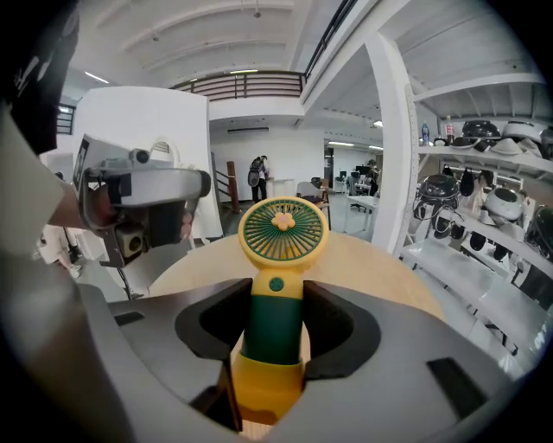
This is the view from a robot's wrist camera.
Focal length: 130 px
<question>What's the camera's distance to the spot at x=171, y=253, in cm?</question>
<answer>I'd estimate 52.7 cm.</answer>
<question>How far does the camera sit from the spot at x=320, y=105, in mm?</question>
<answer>Estimated at 2182 mm.</answer>
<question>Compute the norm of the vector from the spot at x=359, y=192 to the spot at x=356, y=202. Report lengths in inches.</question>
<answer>I'd say 105.2 in.</answer>
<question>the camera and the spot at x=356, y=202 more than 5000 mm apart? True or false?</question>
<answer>false</answer>
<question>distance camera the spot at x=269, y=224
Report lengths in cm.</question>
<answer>Looks like 10.7 cm.</answer>
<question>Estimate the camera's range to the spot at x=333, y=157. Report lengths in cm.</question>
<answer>Maybe 466.4 cm.</answer>
